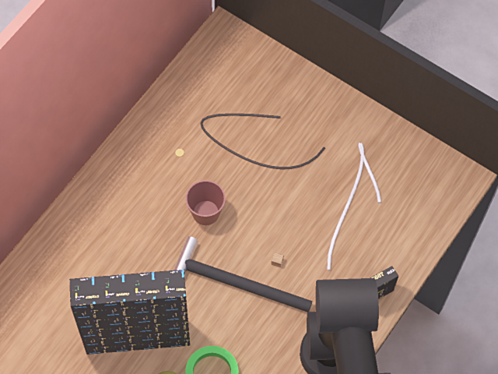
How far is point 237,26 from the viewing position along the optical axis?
2.881 metres

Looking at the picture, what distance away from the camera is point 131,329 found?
243.6 cm

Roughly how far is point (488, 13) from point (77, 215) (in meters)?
1.797

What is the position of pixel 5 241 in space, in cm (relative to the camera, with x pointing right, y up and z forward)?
(-51.2, -11.4, 267.7)

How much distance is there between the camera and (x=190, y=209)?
2607 millimetres

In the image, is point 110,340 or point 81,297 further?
point 110,340

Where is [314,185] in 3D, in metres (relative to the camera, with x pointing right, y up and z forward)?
(0.140, 0.002, 2.717)

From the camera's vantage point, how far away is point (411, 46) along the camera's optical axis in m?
3.908

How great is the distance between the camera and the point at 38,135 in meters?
2.522

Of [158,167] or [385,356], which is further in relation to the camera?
[385,356]

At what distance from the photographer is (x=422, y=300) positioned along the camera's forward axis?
3.535 metres

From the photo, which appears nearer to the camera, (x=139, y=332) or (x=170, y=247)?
(x=139, y=332)

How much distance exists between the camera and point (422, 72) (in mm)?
2592

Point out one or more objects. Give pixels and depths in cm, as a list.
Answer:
- box (131,311): 234.4 cm

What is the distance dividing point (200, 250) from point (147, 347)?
23.8 centimetres

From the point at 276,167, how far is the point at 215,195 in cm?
15.7

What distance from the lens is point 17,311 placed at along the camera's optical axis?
101.92 inches

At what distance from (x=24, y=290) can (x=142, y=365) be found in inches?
11.56
